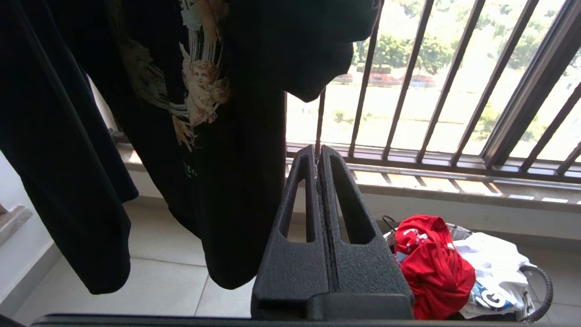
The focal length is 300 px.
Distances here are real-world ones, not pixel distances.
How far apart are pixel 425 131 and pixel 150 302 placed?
1127 mm

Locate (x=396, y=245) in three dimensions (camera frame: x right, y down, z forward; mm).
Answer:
(271, 202, 743)

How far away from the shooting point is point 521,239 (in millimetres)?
1161

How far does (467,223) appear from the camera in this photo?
3.724 ft

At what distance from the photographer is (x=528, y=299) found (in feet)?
2.235

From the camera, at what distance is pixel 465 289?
2.104 ft

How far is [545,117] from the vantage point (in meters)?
0.960

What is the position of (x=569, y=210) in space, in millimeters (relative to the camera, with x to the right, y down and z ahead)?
(976, 153, 1014)

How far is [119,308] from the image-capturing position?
0.993 metres

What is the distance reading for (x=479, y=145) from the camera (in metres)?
1.076

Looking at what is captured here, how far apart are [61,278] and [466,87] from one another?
153.4 centimetres

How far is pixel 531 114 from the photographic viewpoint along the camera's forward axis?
93.6cm

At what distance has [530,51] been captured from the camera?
836 mm

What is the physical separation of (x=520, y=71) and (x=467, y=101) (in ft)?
0.512

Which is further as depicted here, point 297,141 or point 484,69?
point 297,141

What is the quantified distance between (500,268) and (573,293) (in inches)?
24.08

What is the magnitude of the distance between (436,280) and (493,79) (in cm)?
62.4

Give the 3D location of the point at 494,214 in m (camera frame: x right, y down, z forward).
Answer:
(0.763, 0.178, 1.082)

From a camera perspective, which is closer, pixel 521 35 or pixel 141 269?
pixel 521 35

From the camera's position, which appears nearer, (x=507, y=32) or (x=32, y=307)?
(x=507, y=32)

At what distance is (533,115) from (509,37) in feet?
0.964
